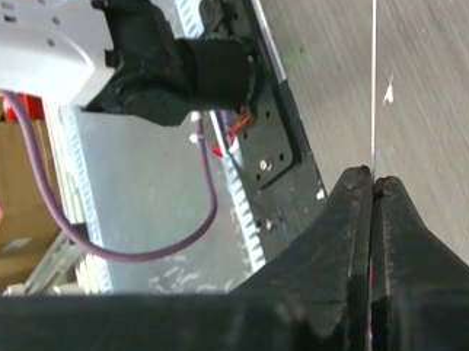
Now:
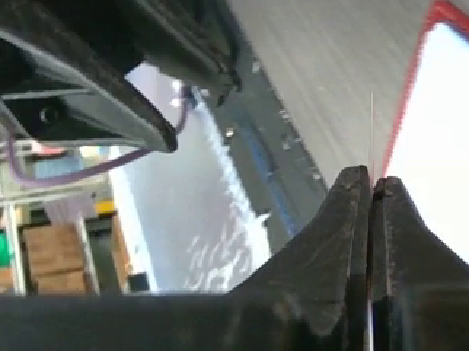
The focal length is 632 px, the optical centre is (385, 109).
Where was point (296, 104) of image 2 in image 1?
hidden
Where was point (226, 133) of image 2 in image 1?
[261, 217]
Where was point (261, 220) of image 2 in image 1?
hidden
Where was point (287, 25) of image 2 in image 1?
hidden
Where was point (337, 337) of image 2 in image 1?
on the gripper
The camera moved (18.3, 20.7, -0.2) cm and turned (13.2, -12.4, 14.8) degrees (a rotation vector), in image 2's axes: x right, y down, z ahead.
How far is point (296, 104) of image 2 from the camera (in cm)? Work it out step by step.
In image 1: hidden, so can't triangulate
Depth ≈ 41.9 cm
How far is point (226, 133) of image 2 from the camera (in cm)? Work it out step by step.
In image 1: (261, 217)
Lens distortion: small
Without the rotation = (261, 217) rotated by (-13.2, 12.4, -14.8) degrees = (448, 385)
Parallax in y = 385 − 133 = 252 px
Pixels from centre = 385 − 109 = 276 px
Depth = (focal length × move down − pixels from centre × move ahead) ÷ parallax = (632 × 20.7 − 276 × (-0.2)) ÷ 252 = (13082.4 − (-55.2)) ÷ 252 = 13137.6 ÷ 252 = 52.1 cm
